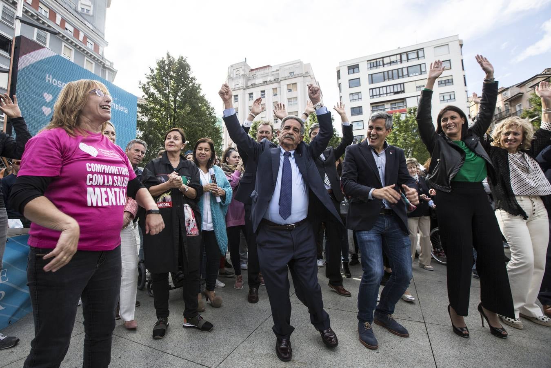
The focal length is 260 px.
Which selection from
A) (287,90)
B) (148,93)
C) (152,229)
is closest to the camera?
(152,229)

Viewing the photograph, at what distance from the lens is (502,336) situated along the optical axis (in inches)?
97.8

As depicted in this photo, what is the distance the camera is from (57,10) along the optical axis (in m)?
29.9

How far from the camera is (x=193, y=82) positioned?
66.7 ft

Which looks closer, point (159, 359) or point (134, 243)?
point (159, 359)

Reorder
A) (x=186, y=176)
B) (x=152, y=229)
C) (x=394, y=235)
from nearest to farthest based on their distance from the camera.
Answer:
1. (x=152, y=229)
2. (x=394, y=235)
3. (x=186, y=176)

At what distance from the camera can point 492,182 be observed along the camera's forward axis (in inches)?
120

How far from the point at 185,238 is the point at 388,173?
2.35m

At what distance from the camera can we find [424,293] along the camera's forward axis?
3.73m

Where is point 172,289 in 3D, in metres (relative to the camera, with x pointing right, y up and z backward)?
(-1.51, -1.54, -3.74)

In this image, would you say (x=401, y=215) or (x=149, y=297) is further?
(x=149, y=297)

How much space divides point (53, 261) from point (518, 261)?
4.06 m

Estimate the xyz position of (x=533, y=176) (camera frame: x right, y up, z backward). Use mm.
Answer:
(3010, 88, -2986)

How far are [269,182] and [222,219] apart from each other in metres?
1.30

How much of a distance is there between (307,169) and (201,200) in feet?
5.21

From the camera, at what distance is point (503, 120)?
3.11 meters

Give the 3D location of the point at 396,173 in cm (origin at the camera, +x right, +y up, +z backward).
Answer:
(131, 12, -279)

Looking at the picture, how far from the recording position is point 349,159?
9.49ft

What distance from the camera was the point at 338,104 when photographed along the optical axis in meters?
3.63

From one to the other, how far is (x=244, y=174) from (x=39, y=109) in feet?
16.5

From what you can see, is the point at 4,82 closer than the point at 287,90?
Yes

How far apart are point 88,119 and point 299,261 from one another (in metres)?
2.04

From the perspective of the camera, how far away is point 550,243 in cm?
321
